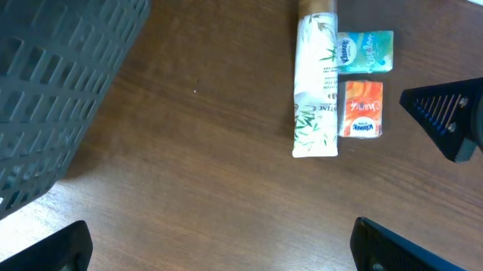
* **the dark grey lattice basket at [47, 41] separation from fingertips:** 20.1 cm
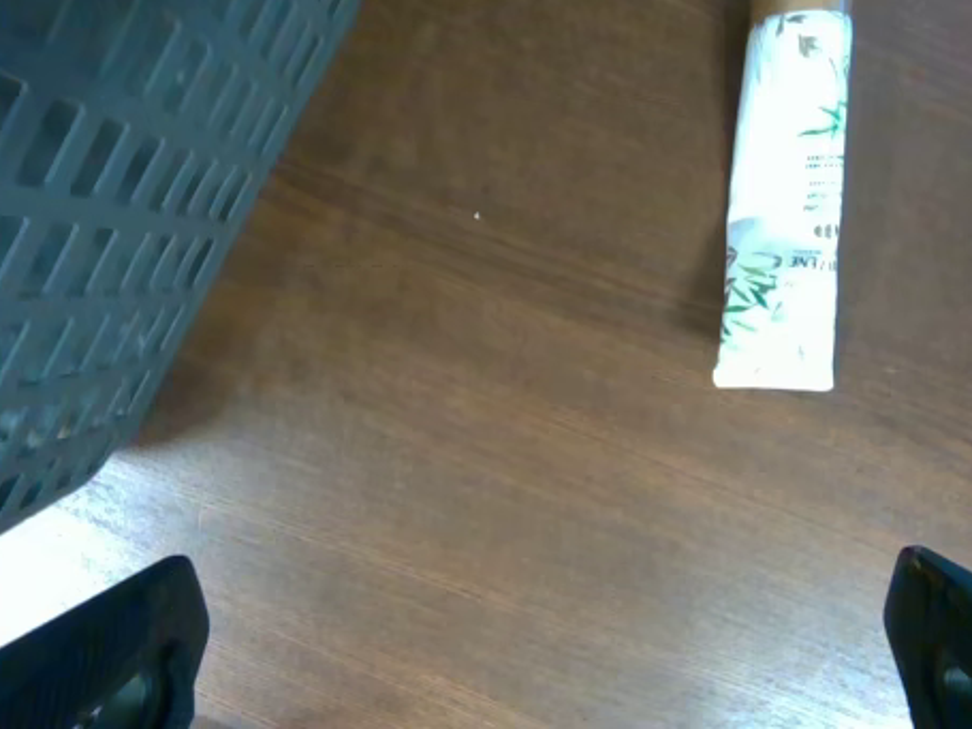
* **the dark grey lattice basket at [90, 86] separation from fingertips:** 20.1 cm
